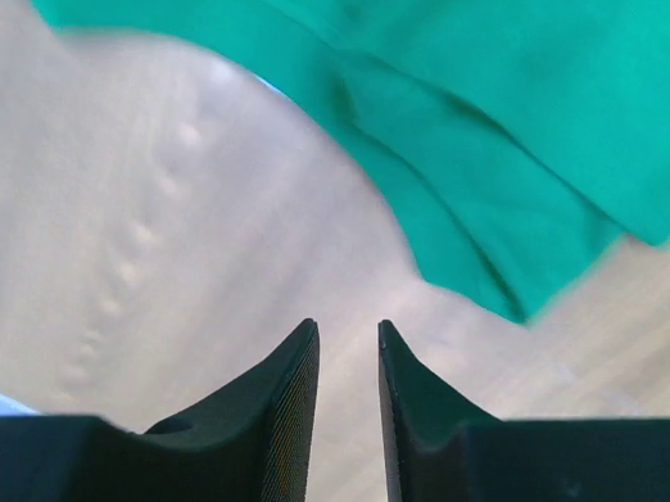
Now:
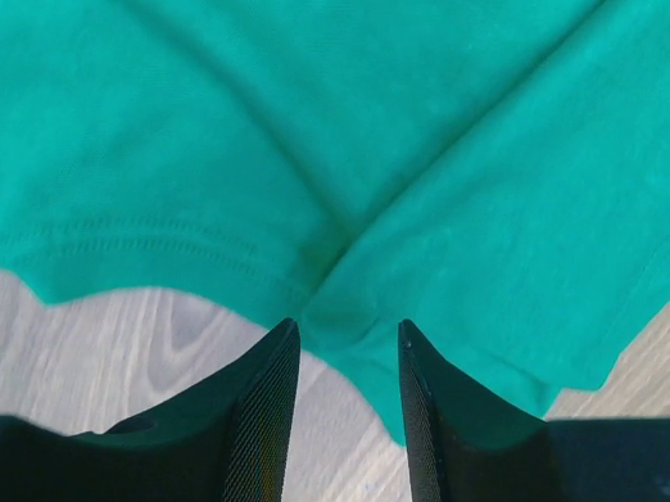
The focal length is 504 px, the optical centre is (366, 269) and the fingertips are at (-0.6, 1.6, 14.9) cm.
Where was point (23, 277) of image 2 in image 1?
out of view
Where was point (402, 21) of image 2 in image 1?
out of view
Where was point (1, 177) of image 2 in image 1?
out of view
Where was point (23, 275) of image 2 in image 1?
out of view
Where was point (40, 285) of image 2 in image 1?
[48, 6]
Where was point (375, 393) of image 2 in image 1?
[411, 216]
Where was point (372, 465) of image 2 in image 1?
[394, 305]
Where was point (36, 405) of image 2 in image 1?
[43, 177]
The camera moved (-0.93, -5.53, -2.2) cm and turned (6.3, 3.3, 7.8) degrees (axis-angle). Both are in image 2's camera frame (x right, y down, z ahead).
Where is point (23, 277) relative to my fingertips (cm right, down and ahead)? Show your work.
In image 1: out of view, so can't triangulate
Estimated depth: about 17.5 cm
Right of the camera: about -12.1 cm
Down from the camera: about 0.3 cm
From the fingertips = (right, down, depth) - fingertips = (-12.1, 0.3, 17.5) - (-0.6, 1.6, 14.9) = (-11.5, -1.3, 2.6) cm
Would the fingertips close on that exact spot? no
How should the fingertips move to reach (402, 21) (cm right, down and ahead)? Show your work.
In image 1: out of view, so can't triangulate
Estimated depth: about 15.9 cm
Right of the camera = (x - centre x) * depth / focal length = (402 - 366) * 15.9 / 504 = 1.1 cm
Down from the camera = (y - centre y) * depth / focal length = (21 - 269) * 15.9 / 504 = -7.8 cm
From the fingertips = (right, down, depth) - fingertips = (1.1, -7.8, 15.9) - (-0.6, 1.6, 14.9) = (1.7, -9.4, 1.0) cm
Would the fingertips close on that exact spot? no
